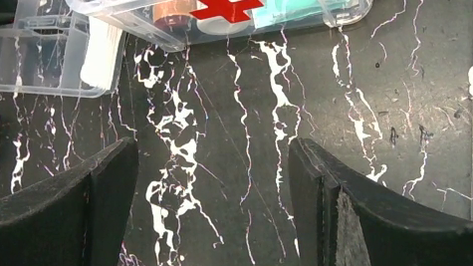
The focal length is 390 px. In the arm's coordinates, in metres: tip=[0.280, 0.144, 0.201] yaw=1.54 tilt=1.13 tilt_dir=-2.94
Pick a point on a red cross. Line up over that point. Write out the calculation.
Red cross: at (218, 7)
Going straight down, the gripper lands at: (318, 163)
Gap right in the picture ~ -0.056 m
Gap up in the picture ~ 0.114 m
Picture right, in the arm's axes = (cos(yaw), sin(yaw)) = (cos(1.54), sin(1.54)) = (0.031, 1.000)
Picture up, in the arm's axes = (-sin(yaw), cos(yaw)) = (-1.000, 0.031)
Move = gap right * picture right + gap up * picture up = -0.056 * (0.031, 1.000) + 0.114 * (-1.000, 0.031) = (-0.116, -0.052) m
Goal = tip + move = (0.280, 0.144) + (-0.116, -0.052) = (0.164, 0.092) m
Distance to move = sqrt((-0.116)**2 + (-0.052)**2) = 0.127 m
Lined up to begin with (within 0.02 m)? 0.127 >= 0.02, so no
